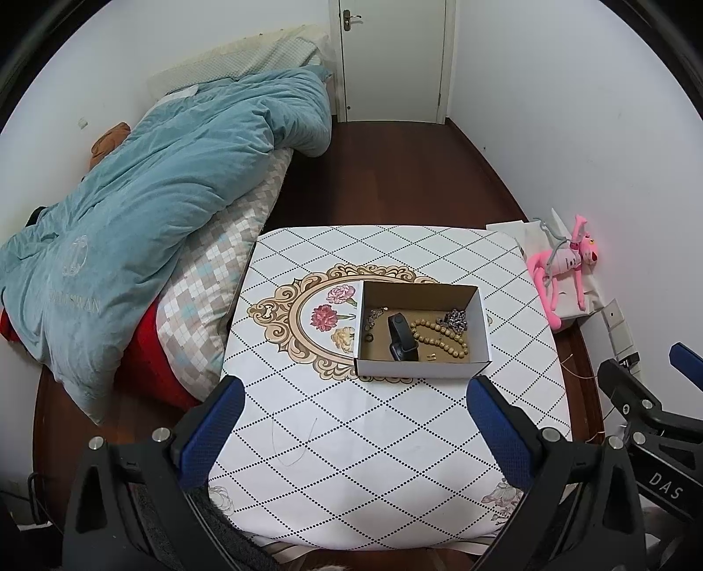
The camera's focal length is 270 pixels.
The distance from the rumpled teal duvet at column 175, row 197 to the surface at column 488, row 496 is 71.4 cm.
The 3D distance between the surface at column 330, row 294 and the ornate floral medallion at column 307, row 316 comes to 5.4 cm.
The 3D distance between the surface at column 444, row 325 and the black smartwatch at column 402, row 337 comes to 10.0 cm.
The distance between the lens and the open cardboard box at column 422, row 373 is 35.2 cm.
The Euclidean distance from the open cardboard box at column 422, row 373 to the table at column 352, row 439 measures 13.2 cm.
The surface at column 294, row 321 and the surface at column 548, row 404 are 44.7 cm apart.
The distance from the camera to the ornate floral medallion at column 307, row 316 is 44.0 cm.
